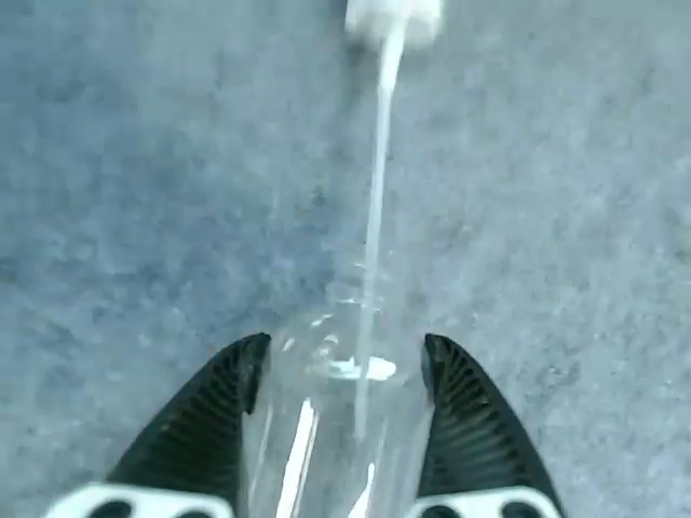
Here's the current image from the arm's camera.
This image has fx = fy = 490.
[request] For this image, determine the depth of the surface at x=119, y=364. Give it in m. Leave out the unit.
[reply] 0.117
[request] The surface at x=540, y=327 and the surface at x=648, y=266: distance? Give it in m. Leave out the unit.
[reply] 0.043
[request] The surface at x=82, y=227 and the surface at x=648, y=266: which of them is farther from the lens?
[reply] surface at x=648, y=266
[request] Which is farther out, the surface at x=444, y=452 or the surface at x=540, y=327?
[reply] surface at x=540, y=327
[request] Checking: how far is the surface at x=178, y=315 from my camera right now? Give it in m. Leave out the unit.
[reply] 0.119
